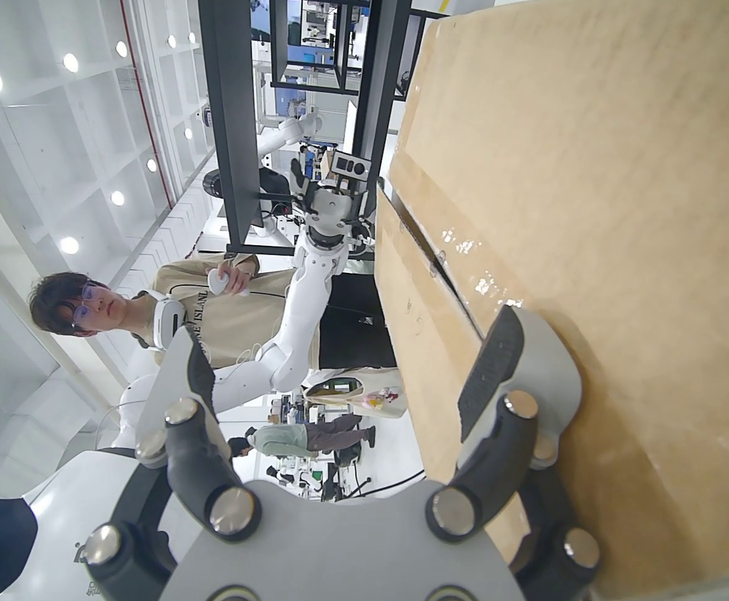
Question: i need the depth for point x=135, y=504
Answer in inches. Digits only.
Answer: 2.7

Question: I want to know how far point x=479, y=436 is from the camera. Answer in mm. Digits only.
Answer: 73

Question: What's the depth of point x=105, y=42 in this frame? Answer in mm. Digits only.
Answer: 3184

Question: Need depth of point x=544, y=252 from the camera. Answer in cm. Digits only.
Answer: 10.1

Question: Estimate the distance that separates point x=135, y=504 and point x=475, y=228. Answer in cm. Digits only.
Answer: 15.4

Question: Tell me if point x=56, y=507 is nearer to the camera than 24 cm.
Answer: no

